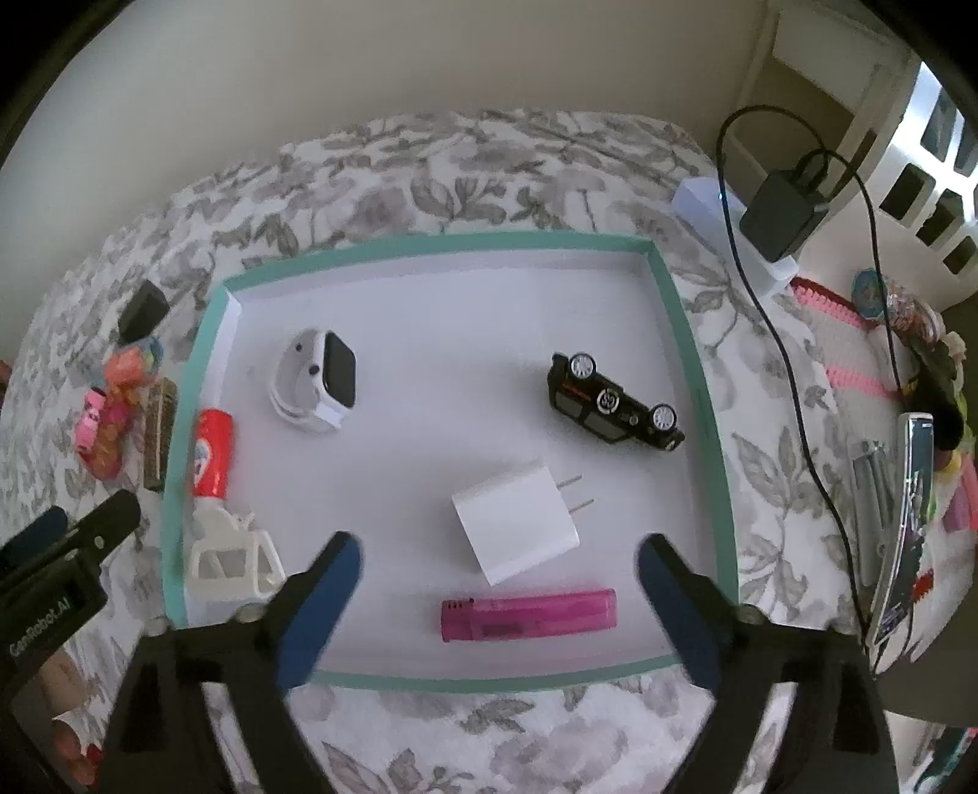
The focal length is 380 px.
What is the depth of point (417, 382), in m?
0.20
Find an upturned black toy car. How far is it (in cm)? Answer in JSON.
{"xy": [615, 404], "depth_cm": 16.4}
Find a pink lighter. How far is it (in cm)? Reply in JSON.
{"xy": [529, 614], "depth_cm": 15.3}
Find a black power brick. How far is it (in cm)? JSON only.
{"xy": [783, 214], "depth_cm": 16.9}
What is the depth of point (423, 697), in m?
0.15
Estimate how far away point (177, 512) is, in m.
0.16
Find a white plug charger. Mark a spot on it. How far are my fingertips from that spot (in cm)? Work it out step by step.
Where the fingertips would meet: pixel (498, 533), depth ≈ 12.9 cm
White plug charger: pixel (517, 529), depth ≈ 14.9 cm
Ahead = object depth − fingertip depth = 14.9 − 12.9 = 2.0 cm
Right of the fingertips ≈ 0.8 cm
Down from the fingertips ≈ 0.4 cm
Total distance = √(ahead² + right² + down²) = √(2.0² + 0.8² + 0.4²) = 2.2 cm
